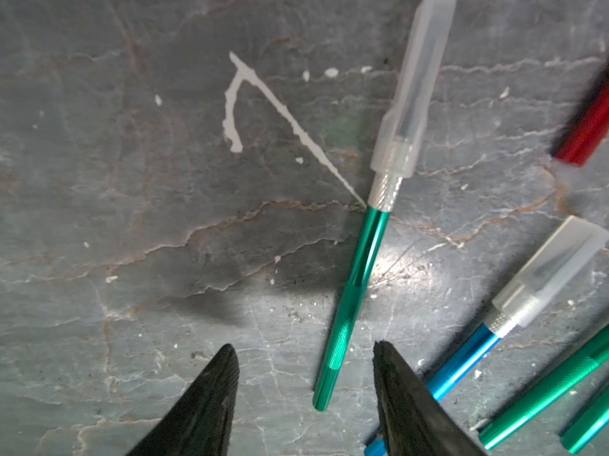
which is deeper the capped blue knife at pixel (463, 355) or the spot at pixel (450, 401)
spot at pixel (450, 401)
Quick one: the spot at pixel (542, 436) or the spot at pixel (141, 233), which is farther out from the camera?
spot at pixel (542, 436)
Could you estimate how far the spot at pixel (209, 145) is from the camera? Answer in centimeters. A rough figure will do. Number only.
8
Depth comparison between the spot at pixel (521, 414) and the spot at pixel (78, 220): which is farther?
spot at pixel (521, 414)
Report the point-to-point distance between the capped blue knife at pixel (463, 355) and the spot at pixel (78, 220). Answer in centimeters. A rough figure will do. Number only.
15
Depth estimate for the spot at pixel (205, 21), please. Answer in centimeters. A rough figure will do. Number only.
7
